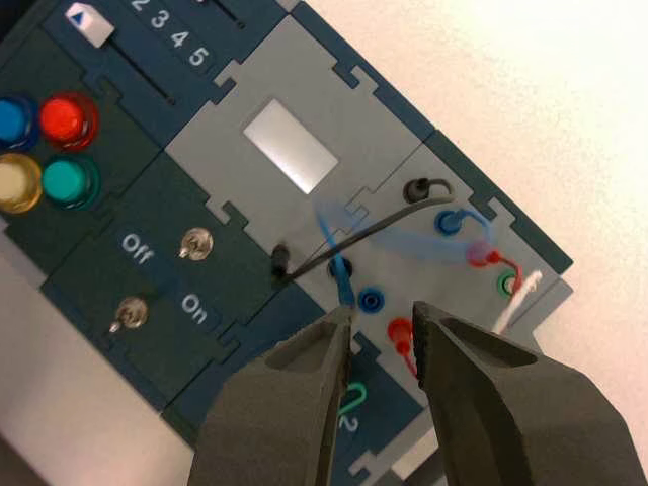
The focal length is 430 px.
- the spot at (589, 416) vs the spot at (454, 82) closest: The spot at (589, 416).
- the spot at (574, 76) vs the spot at (315, 155) closest: The spot at (315, 155).
- the spot at (287, 261) vs the spot at (505, 127) closest: The spot at (287, 261).
- the spot at (0, 55) depth (from camera): 10.1 in.
